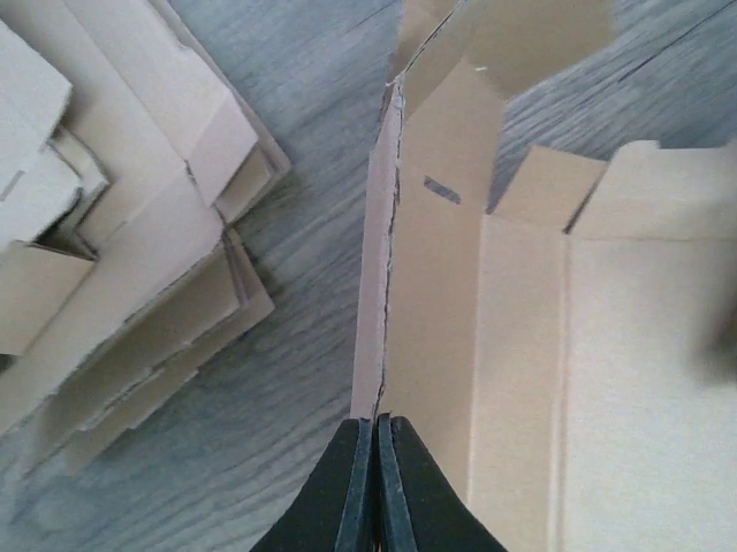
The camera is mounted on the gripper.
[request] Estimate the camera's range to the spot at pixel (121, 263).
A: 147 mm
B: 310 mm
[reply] B: 310 mm
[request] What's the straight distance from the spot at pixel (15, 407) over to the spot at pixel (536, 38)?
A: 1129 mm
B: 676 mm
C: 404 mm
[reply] C: 404 mm
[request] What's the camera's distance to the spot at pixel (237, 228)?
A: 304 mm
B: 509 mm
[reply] A: 304 mm
